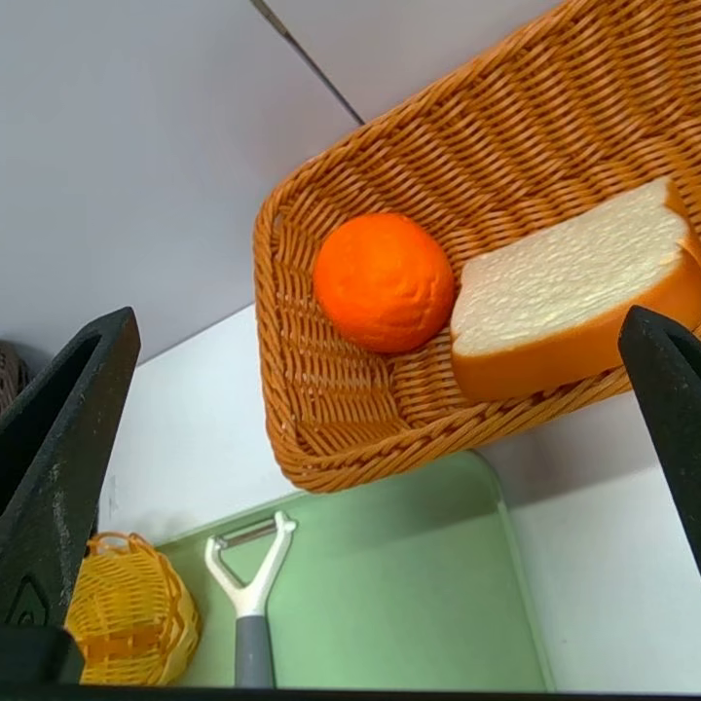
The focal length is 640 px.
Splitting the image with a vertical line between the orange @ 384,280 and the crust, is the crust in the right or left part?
right
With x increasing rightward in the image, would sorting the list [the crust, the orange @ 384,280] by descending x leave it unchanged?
yes
